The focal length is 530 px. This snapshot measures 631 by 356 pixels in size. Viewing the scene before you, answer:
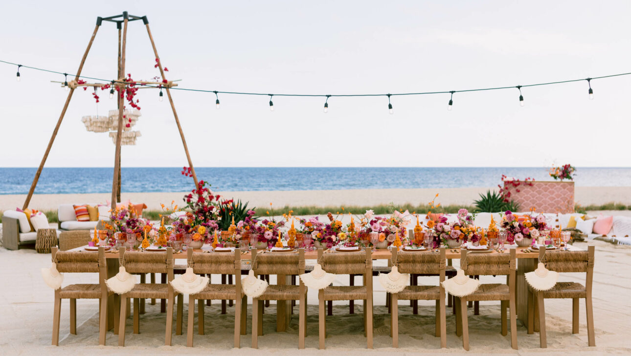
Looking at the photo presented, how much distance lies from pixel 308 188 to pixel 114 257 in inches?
1558

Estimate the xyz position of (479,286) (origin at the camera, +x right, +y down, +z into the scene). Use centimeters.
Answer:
(143, 95, 461)

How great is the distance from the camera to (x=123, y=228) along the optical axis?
4.86 metres

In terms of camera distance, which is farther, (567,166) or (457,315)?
(567,166)

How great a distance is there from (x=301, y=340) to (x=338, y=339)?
17.0 inches

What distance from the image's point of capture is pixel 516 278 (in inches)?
209

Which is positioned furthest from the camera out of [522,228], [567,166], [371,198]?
[371,198]

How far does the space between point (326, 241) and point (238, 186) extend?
41.3m

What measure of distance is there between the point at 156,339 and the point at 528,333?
3281mm

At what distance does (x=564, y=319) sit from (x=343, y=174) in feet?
168

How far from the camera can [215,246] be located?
4910 millimetres

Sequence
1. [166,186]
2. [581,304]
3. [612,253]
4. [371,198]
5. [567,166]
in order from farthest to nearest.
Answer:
[166,186] → [371,198] → [567,166] → [612,253] → [581,304]

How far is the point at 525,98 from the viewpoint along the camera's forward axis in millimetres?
33312

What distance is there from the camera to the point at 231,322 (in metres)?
5.11

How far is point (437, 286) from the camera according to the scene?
4.51 meters

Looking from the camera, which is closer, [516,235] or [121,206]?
[516,235]

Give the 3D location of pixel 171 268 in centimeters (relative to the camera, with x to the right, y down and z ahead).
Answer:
(-118, 74, 434)

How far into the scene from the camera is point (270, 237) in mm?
4809

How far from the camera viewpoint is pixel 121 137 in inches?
385

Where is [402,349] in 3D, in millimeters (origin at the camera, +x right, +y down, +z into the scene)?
(702, 1387, 4281)

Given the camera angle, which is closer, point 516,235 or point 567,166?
point 516,235

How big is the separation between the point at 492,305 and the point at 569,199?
7498 mm

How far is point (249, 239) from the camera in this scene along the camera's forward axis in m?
4.86
